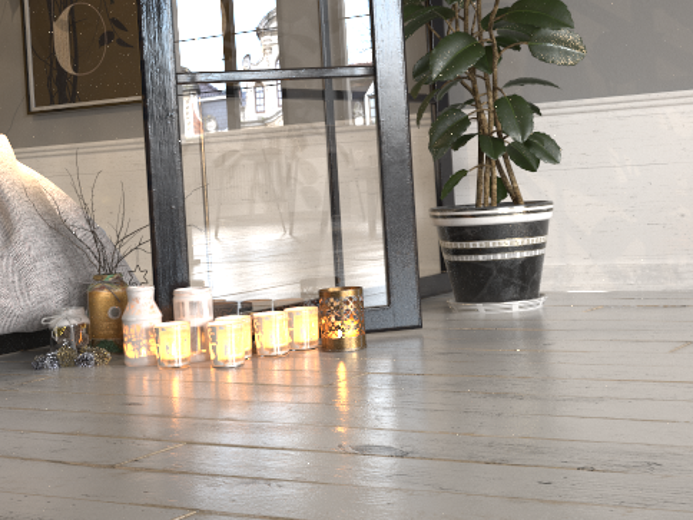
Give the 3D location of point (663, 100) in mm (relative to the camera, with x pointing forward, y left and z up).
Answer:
(3726, -953, 477)

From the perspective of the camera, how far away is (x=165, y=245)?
10.1ft

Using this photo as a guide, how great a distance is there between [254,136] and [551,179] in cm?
124

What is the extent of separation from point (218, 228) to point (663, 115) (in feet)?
4.81

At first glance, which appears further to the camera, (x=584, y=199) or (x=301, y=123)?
(x=584, y=199)

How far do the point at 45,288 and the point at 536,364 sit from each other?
4.25ft

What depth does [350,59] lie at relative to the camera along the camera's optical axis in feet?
10.2

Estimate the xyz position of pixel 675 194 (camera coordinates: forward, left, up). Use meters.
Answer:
(3.75, -0.99, 0.20)

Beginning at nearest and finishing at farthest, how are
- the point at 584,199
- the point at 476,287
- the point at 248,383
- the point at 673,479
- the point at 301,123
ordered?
the point at 673,479 → the point at 248,383 → the point at 301,123 → the point at 476,287 → the point at 584,199

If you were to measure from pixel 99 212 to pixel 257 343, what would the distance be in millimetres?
2331

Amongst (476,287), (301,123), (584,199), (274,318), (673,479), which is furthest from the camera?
(584,199)

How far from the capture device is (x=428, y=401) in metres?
2.24

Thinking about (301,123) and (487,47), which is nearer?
(301,123)

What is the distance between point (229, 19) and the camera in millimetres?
3070

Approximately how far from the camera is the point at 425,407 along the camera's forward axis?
218 centimetres

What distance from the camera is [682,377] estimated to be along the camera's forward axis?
7.45 ft

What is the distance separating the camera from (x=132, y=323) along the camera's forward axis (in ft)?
9.67

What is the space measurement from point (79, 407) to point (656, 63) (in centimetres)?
211

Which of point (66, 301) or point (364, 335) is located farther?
point (66, 301)

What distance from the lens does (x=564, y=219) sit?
397cm

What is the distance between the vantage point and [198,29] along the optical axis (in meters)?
3.06

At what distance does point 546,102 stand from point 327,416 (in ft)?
6.75

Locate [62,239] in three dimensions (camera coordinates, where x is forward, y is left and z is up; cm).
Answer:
(331, 72, 5)
